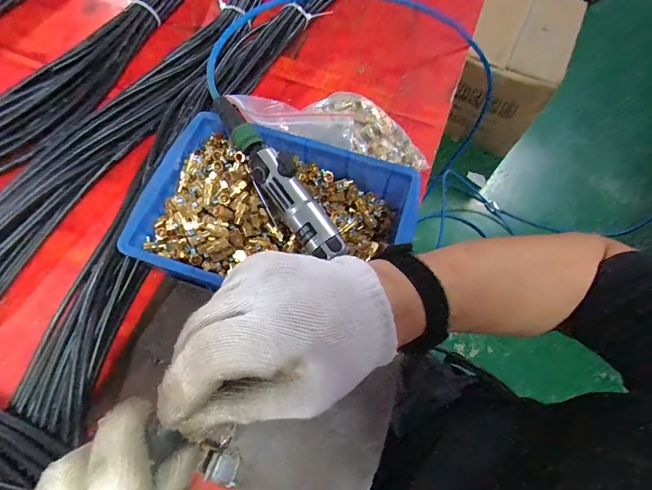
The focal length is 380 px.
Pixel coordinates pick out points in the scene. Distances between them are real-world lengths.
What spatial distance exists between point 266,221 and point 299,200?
5.2 centimetres

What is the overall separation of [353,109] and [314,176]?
0.114 meters

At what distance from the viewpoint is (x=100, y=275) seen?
1.448 feet

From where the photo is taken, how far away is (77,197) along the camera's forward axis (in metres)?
0.518

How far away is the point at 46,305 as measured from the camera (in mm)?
466

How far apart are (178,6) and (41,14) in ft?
0.756

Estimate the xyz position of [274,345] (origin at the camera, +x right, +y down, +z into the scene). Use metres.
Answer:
(-0.023, 0.045, 0.173)

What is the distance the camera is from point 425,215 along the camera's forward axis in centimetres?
150.3

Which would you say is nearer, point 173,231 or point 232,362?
point 232,362

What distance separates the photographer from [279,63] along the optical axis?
0.629 meters

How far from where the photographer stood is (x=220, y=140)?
0.491 m

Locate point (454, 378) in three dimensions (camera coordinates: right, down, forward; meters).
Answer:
(0.128, 0.133, 0.380)

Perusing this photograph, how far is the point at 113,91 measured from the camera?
1.939 ft

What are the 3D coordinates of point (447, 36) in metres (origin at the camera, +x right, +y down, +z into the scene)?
(0.198, -0.339, 0.622)

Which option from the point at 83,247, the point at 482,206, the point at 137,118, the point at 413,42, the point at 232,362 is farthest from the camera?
the point at 482,206

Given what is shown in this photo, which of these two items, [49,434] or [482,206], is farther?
[482,206]

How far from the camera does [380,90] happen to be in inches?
24.07

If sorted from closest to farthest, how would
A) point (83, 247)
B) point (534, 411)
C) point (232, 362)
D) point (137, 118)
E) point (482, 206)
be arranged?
point (232, 362), point (534, 411), point (83, 247), point (137, 118), point (482, 206)

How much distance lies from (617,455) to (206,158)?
49.8cm

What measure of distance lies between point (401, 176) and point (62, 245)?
0.440 metres

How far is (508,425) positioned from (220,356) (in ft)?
1.037

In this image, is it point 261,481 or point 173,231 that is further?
point 173,231

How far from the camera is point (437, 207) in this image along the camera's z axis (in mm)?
1432
